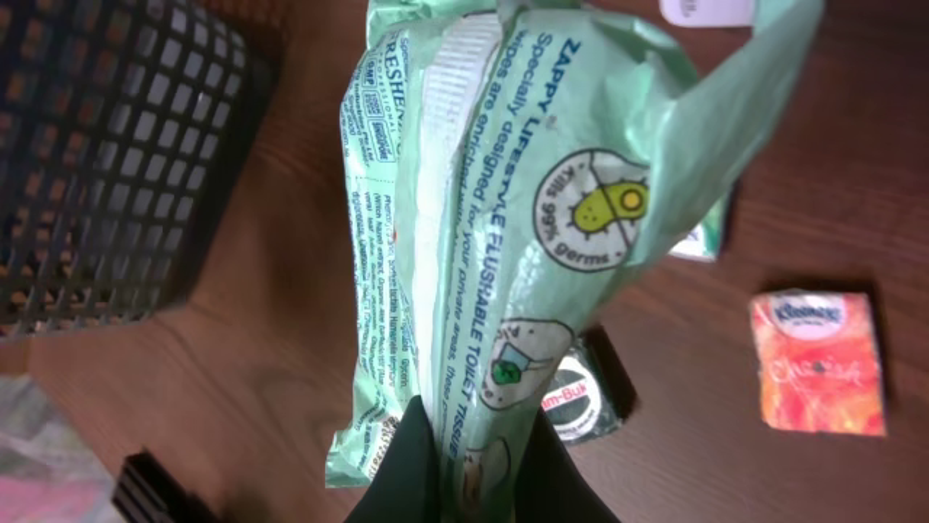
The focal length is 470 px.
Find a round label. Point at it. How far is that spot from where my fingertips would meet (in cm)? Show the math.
Where the fingertips would meet: at (459, 432), depth ≈ 9.5 cm
Round label: at (591, 196), depth ≈ 6.0 cm
Forward = object depth − fingertip depth = 6.0 − 9.5 = -3.5 cm
Right of the fingertips ≈ 1.7 cm
Down from the fingertips ≈ -4.3 cm
Total distance = √(forward² + right² + down²) = √((-3.5)² + 1.7² + (-4.3)²) = 5.8 cm
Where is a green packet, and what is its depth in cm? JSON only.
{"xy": [546, 146], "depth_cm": 6.1}
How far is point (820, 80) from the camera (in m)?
0.288
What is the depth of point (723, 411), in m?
0.294
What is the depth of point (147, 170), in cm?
45.0
